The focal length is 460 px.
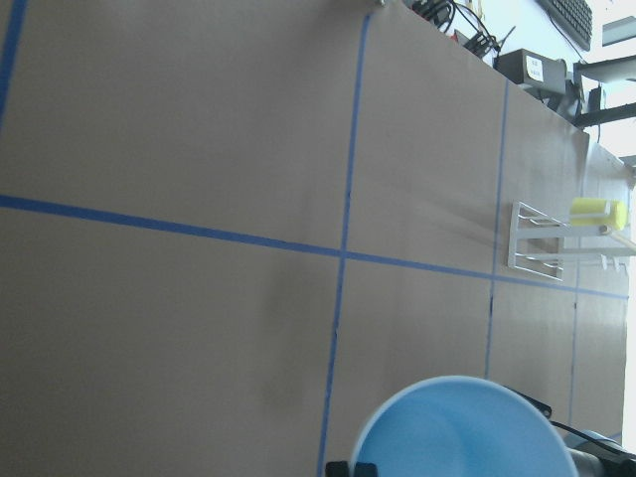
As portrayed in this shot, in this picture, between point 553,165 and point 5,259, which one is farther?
point 553,165

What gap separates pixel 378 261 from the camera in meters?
0.667

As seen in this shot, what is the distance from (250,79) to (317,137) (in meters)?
0.113

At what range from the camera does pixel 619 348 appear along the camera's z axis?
52.46 inches

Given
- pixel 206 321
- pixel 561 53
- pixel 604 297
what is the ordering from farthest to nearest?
1. pixel 561 53
2. pixel 604 297
3. pixel 206 321

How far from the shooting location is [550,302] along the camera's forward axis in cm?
103.3

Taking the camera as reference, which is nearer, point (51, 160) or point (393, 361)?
point (51, 160)

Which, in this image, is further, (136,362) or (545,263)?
(545,263)

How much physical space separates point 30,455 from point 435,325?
571mm

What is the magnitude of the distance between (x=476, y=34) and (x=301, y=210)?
24.34 inches

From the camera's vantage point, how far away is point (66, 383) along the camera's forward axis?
1.324 feet

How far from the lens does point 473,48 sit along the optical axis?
3.049 feet

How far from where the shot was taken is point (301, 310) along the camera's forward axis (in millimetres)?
574

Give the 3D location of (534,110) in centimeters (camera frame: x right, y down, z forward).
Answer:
(46.3, -28.0, 99.1)

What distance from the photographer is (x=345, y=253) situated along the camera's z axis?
624mm

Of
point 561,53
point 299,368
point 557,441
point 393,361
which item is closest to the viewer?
point 557,441

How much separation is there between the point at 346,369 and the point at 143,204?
0.341 metres

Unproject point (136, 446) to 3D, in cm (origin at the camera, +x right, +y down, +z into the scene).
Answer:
(-17.4, 19.7, 44.2)

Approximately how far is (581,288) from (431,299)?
0.621 m

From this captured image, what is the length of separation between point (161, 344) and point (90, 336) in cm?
6.7

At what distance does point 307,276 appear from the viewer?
0.581 m

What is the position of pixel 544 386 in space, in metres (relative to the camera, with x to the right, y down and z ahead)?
(0.494, 0.317, 1.010)

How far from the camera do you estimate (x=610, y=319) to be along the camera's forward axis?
1.285 m
